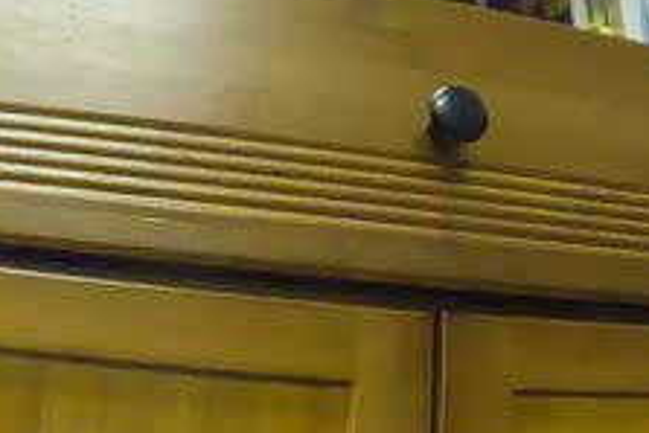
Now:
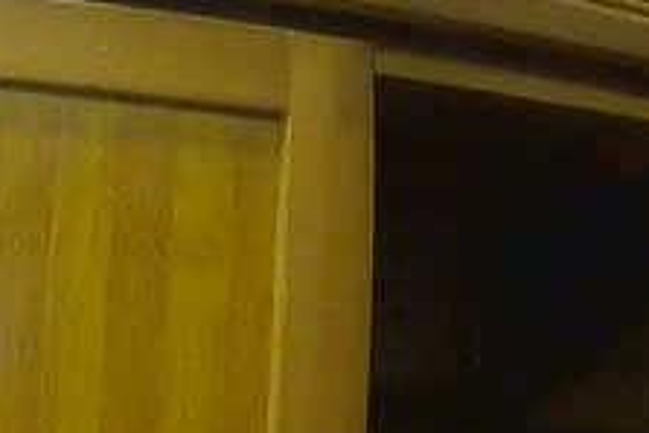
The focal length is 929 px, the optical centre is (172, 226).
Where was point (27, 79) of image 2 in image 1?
[127, 356]
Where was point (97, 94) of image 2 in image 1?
[187, 367]
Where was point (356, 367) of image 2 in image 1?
out of view
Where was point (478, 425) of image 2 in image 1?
out of view
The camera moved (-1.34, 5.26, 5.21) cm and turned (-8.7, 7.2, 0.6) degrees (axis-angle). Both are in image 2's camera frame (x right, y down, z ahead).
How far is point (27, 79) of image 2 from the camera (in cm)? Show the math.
In image 1: (127, 356)
Lens distortion: too large to triangulate
Depth by eye ≈ 27.2 cm
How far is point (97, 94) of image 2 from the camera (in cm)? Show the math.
In image 1: (187, 367)
Lens distortion: too large to triangulate
Depth by eye ≈ 27.8 cm
